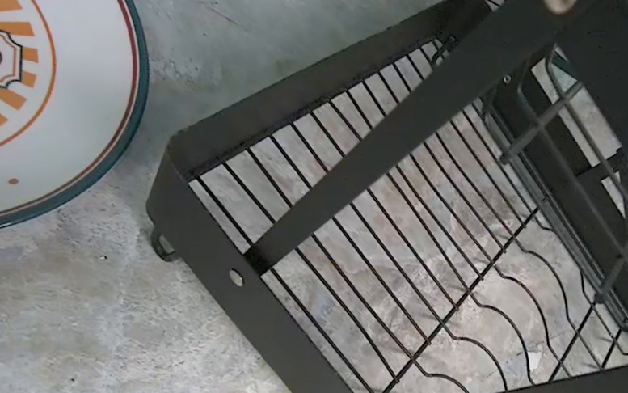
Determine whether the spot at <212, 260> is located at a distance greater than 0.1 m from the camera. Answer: Yep
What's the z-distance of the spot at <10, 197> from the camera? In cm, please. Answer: That's 28.1 cm.
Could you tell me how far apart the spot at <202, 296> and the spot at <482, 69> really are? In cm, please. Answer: 21.6 cm or so.
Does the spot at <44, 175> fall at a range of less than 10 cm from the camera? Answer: Nope
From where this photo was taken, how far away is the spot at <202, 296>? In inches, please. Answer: 12.3 in.
